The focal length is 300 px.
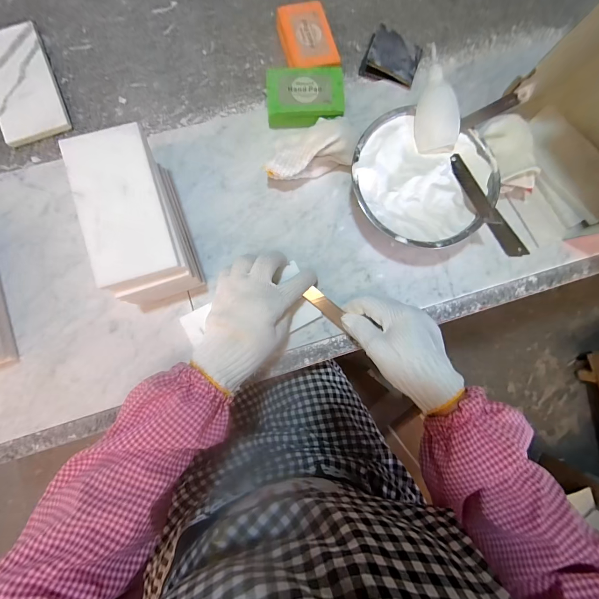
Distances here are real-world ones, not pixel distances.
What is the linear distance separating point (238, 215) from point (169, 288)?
4.82 inches

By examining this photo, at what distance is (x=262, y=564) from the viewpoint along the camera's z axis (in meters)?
0.186

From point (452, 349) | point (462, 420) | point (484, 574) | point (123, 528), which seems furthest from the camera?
point (452, 349)

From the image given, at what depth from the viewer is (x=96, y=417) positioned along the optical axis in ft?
1.134

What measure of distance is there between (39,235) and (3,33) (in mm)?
278

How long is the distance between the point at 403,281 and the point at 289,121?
0.242 m

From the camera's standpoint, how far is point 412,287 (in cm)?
37.7

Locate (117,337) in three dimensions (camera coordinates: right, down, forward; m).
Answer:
(-0.211, 0.044, 0.348)

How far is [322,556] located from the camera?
0.184 metres

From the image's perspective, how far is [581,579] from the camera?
0.720 ft

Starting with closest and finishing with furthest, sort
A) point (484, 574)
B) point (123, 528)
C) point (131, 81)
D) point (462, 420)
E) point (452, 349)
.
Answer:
point (484, 574)
point (123, 528)
point (462, 420)
point (131, 81)
point (452, 349)

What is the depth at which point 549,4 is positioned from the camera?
45.8cm

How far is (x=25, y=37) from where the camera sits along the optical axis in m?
0.389

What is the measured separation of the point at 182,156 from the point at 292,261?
7.65 inches

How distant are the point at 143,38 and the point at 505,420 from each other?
622 mm

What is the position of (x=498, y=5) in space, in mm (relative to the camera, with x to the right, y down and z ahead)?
(298, -441, 452)

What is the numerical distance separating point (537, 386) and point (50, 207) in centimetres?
162.6

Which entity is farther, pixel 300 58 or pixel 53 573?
pixel 300 58

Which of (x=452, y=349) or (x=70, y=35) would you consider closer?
(x=70, y=35)

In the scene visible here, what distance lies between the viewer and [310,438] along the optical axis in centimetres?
38.6

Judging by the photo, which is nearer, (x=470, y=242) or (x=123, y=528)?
(x=123, y=528)

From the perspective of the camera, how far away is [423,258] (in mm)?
382

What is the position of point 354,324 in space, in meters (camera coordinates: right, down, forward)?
(0.060, 0.027, 0.329)
